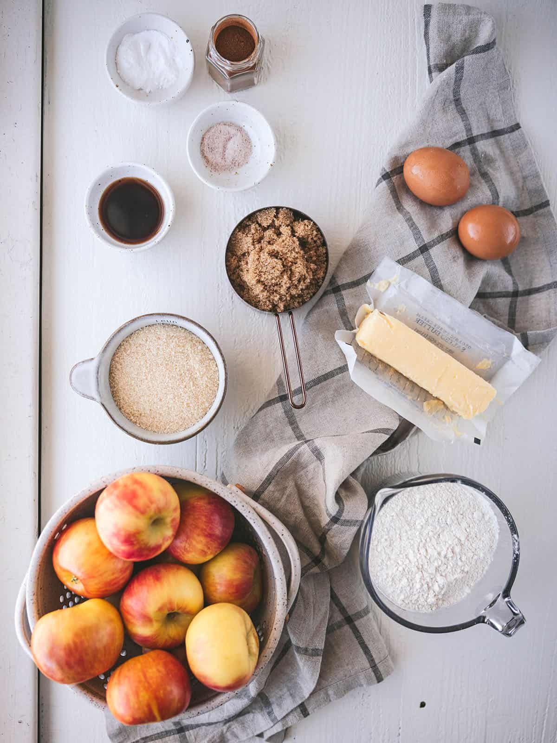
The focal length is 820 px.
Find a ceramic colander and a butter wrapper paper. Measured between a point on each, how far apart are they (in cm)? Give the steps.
Ceramic colander: at (245, 529), depth ~ 63.7 cm
Butter wrapper paper: at (445, 335), depth ~ 69.5 cm
Offset in the image plane ~ 22.8 cm
Depth offset = 69.5 - 63.7 = 5.8 cm
Distance = sqrt(offset in the image plane**2 + depth offset**2) = sqrt(22.8**2 + 5.8**2) = 23.5 cm
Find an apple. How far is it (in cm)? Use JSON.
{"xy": [78, 641], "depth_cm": 56.4}
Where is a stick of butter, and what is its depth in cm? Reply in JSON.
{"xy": [424, 363], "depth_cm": 66.3}
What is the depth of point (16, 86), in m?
0.703
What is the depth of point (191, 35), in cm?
71.5
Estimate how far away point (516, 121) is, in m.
0.714
